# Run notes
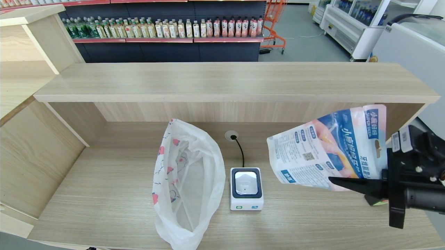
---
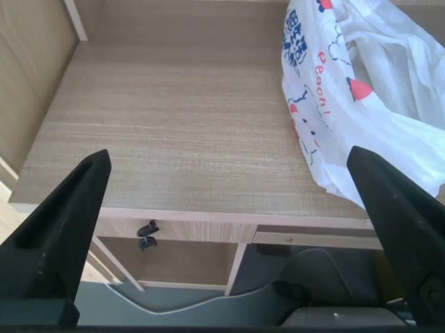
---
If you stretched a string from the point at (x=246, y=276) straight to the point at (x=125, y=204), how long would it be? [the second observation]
29.2 inches

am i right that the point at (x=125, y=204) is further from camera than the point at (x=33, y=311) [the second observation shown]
Yes

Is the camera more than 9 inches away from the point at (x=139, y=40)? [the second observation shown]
Yes

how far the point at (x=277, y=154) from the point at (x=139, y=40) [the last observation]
12.7 inches

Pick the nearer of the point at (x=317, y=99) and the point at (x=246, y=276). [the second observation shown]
The point at (x=317, y=99)

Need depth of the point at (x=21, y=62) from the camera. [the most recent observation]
15.8 inches

